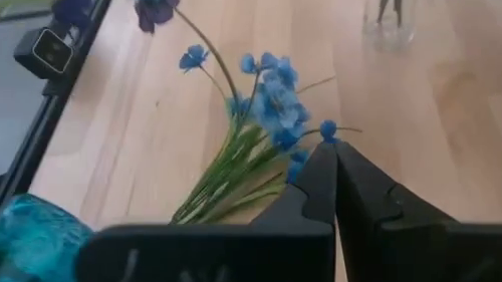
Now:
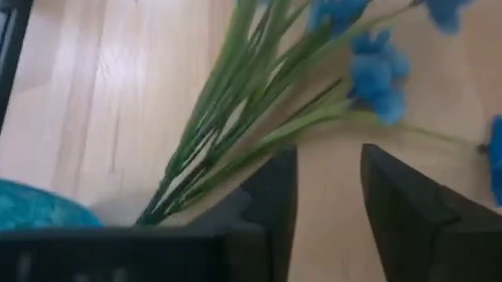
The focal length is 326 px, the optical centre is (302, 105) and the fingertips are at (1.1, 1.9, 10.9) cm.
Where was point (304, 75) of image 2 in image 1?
[262, 170]
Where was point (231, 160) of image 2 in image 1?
[214, 213]
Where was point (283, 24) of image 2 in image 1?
[256, 143]
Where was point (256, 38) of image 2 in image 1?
[239, 147]
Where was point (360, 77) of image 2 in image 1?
[292, 173]
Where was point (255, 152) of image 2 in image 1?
[230, 209]
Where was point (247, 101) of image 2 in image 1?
[228, 183]
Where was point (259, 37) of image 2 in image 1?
[242, 149]
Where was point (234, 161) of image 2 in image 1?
[217, 214]
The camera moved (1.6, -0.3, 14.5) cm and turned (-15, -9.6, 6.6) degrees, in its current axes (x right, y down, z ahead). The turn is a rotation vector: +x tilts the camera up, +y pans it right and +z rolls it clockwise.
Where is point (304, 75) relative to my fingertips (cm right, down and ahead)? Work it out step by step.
Match in image 1: (262, 170)
Lens distortion: small
With the camera's turn undone = (262, 170) rotated by (15, 9.6, -6.6) degrees = (320, 85)
Parallax in x = 320 - 304 = 16 px
Pixels from centre = 320 - 302 = 18 px
Depth = (focal length · move right - pixels from centre · move ahead) / parallax = (326 · 1.6 - 18 · 14.5) / 16 = (521.6 - 261) / 16 = 260.6 / 16 = 16.3 cm
Right of the camera = (x - centre x) · depth / focal length = (304 - 302) · 16.3 / 326 = 0.1 cm
Down from the camera = (y - centre y) · depth / focal length = (75 - 105) · 16.3 / 326 = -1.5 cm
From the fingertips = (right, down, depth) - fingertips = (0.1, -1.5, 16.3) - (1.1, 1.9, 10.9) = (-1.0, -3.4, 5.4) cm
Would the fingertips close on that exact spot? no
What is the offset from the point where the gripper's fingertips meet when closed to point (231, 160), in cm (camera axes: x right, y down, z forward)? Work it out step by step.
Match in image 1: (214, 213)
Lens distortion: small
With the camera's turn undone = (214, 213) rotated by (15, 9.6, -6.6) degrees = (281, 128)
Parallax in x = 281 - 231 = 50 px
Pixels from centre = 281 - 302 = -21 px
Depth = (focal length · move right - pixels from centre · move ahead) / parallax = (326 · 1.6 - (-21) · 14.5) / 50 = (521.6 - (-304.5)) / 50 = 826.1 / 50 = 16.5 cm
Right of the camera = (x - centre x) · depth / focal length = (231 - 302) · 16.5 / 326 = -3.6 cm
Down from the camera = (y - centre y) · depth / focal length = (160 - 105) · 16.5 / 326 = 2.8 cm
From the fingertips = (right, down, depth) - fingertips = (-3.6, 2.8, 16.5) - (1.1, 1.9, 10.9) = (-4.7, 0.9, 5.6) cm
Would the fingertips close on that exact spot? no
